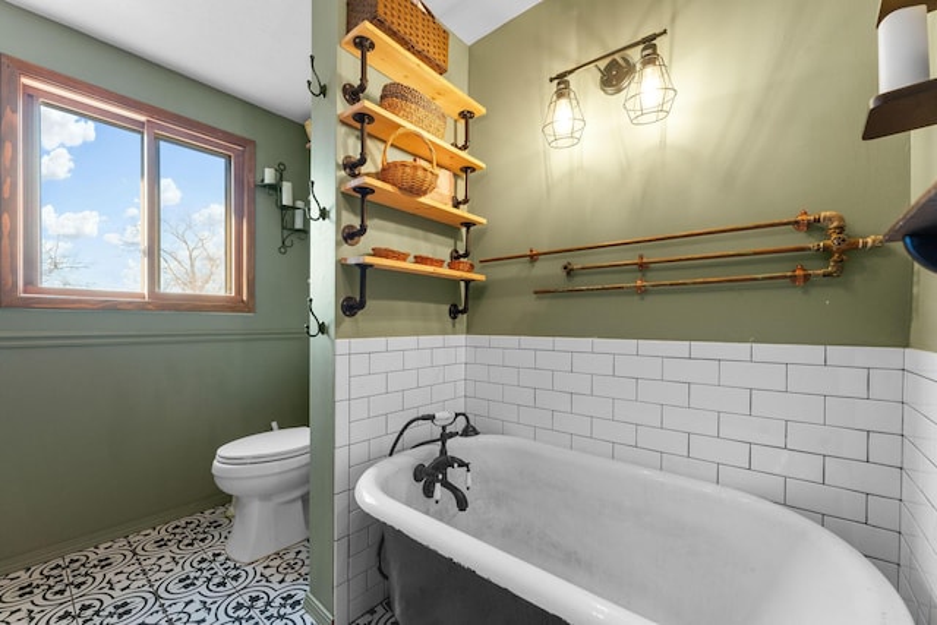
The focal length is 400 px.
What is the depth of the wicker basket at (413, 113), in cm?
164.7
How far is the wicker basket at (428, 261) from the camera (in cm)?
170.8
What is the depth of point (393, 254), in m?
1.594
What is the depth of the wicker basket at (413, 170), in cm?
153.6
